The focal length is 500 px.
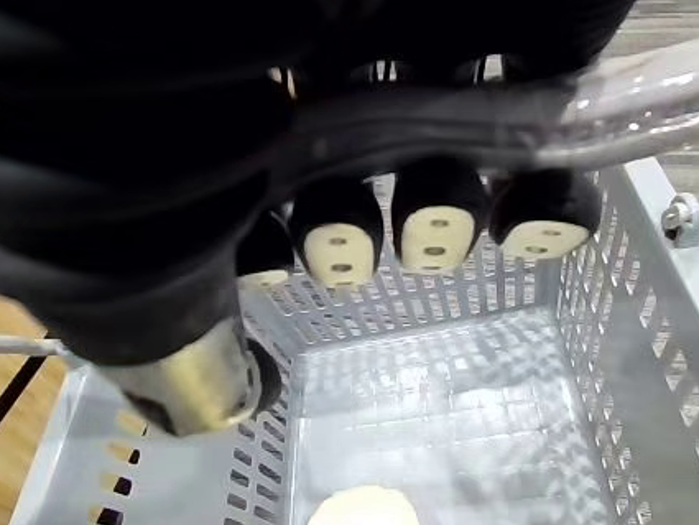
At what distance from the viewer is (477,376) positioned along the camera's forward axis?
36.5 cm

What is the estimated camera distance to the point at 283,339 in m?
0.396

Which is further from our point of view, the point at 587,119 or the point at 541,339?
the point at 541,339

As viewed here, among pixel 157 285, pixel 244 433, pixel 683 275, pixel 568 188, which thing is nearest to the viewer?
pixel 157 285

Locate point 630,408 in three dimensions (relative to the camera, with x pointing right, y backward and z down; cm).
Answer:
(14.1, -24.9, 7.3)

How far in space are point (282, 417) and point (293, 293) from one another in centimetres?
9.3

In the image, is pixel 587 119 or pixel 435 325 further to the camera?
pixel 435 325

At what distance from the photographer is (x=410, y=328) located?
0.401 metres

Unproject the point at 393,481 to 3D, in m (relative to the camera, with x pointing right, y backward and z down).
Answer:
(0.030, -0.334, 0.150)

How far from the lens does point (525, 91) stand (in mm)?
78

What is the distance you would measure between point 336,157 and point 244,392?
51mm

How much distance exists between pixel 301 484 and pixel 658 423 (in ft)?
0.776

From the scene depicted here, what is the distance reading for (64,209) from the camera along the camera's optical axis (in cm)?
5.2

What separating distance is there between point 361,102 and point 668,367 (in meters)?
0.169

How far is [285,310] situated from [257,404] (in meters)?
0.272

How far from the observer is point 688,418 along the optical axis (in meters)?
0.173

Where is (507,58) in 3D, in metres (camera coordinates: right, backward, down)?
(0.023, -0.075, -0.030)

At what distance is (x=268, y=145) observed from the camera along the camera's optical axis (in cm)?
6.3

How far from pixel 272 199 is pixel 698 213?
0.477ft

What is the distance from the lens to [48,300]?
0.061m

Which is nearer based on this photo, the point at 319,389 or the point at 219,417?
the point at 219,417

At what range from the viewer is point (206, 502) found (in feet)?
0.868

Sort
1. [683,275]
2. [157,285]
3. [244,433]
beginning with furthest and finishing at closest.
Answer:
[244,433]
[683,275]
[157,285]
